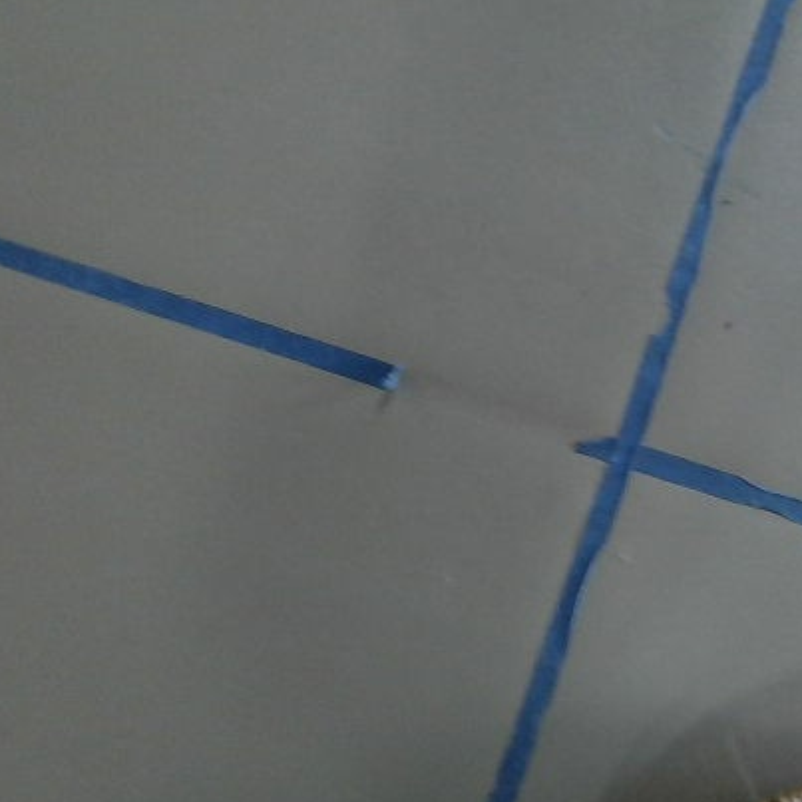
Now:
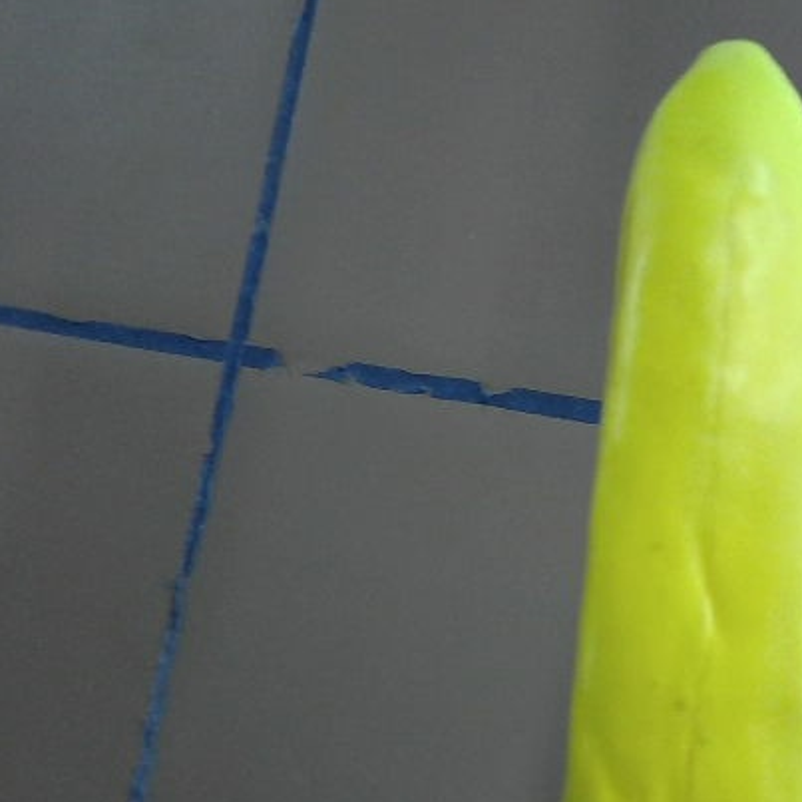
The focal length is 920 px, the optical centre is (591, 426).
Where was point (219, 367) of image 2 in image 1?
out of view
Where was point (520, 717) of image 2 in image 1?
out of view
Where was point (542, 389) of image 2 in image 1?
[8, 233]
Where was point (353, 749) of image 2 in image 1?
out of view
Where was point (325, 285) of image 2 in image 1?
out of view
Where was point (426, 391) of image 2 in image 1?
out of view
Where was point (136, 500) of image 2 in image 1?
out of view
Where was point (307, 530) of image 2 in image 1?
out of view
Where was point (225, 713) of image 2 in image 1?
out of view
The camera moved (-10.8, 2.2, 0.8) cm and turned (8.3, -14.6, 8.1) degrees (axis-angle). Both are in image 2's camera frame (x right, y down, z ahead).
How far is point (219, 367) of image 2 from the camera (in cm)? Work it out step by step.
In image 1: out of view, so can't triangulate
Estimated depth ≈ 43.0 cm
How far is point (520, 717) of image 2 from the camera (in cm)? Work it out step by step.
In image 1: out of view, so can't triangulate
Estimated depth ≈ 36.9 cm
